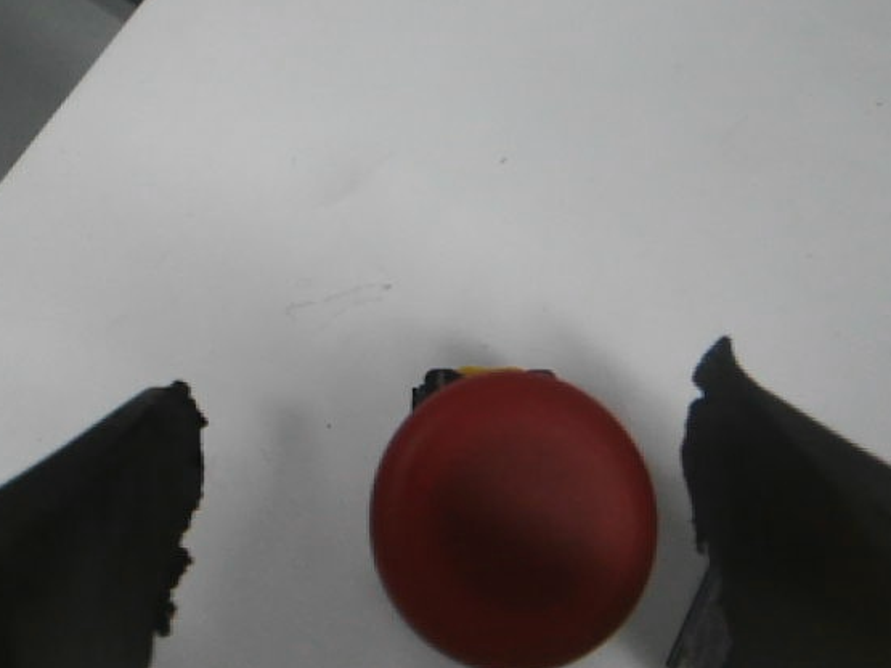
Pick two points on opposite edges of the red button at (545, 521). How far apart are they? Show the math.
Real span ≈ 3.8 cm
Endpoints: (371, 521), (655, 521)
Span in pixels = 655 - 371 = 284 px
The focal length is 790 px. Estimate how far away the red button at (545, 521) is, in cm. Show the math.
Depth = focal length × real span / span in pixels = 790 × 3.8 / 284 = 10.6 cm
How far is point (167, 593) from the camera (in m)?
0.109
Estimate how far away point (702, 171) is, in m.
0.193
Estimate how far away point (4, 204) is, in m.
0.185
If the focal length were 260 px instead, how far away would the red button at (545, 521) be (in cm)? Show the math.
Depth = focal length × real span / span in pixels = 260 × 3.8 / 284 = 3.5 cm
